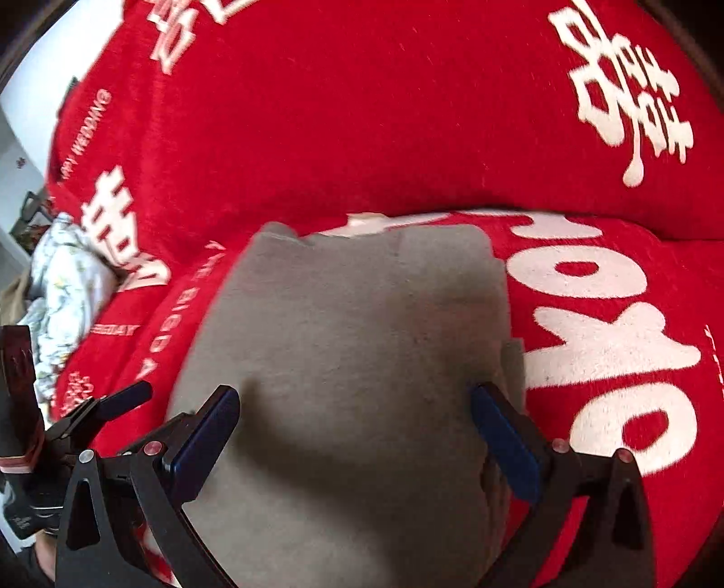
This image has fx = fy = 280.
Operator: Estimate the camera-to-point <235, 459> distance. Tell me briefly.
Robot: Close to 11.6cm.
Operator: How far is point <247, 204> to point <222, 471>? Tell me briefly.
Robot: It's about 26.8cm.
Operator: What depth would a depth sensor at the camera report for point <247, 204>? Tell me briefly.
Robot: Point <247, 204> sits about 28.2cm away.
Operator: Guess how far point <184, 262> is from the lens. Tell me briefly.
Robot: Depth: 42.6cm.
